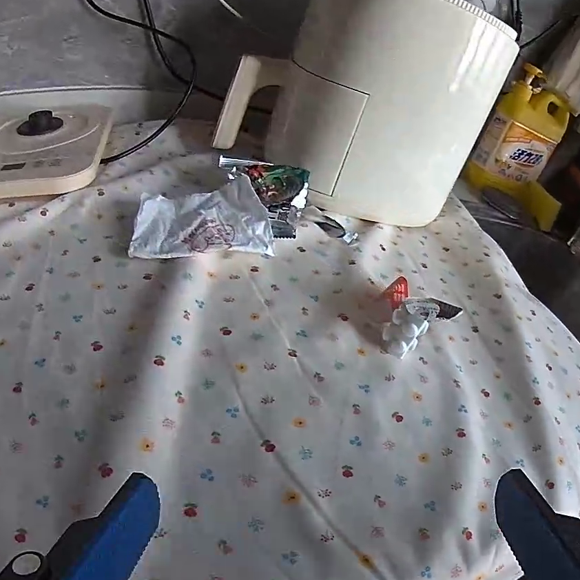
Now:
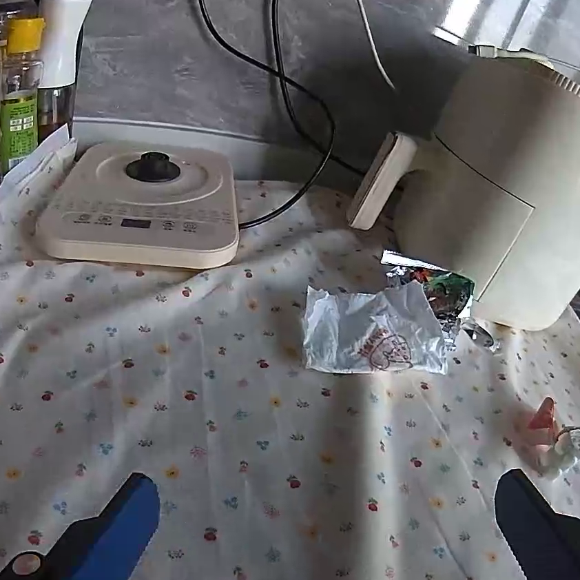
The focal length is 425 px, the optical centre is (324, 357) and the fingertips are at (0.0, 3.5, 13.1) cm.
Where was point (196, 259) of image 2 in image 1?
[53, 185]
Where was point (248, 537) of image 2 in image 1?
[46, 390]
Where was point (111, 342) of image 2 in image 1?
out of view
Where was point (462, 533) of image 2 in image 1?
[265, 396]
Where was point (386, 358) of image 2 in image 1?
[205, 242]
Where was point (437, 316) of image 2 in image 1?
[269, 205]
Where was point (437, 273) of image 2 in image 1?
[272, 168]
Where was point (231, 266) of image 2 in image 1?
[86, 189]
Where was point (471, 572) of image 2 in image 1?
[270, 434]
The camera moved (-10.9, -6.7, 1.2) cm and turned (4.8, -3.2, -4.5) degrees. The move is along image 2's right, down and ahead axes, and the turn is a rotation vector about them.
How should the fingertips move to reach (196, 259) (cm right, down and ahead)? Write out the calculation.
Match in image 1: (53, 185)
Lens distortion: too large to triangulate
Depth by eye ≈ 30.6 cm
Right of the camera ≈ -9.7 cm
Down from the camera ≈ -7.4 cm
From the fingertips = (right, down, depth) − fingertips = (-9.7, -7.4, 30.6) − (0.0, 3.5, 13.1) = (-9.7, -10.9, 17.5) cm
Between the fingers? no
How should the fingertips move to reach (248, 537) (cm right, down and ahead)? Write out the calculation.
Match in image 1: (46, 390)
Lens distortion: too large to triangulate
Depth by eye ≈ 19.8 cm
Right of the camera ≈ -3.8 cm
Down from the camera ≈ 9.1 cm
From the fingertips = (right, down, depth) − fingertips = (-3.8, 9.1, 19.8) − (0.0, 3.5, 13.1) = (-3.8, 5.6, 6.7) cm
Between the fingers? no
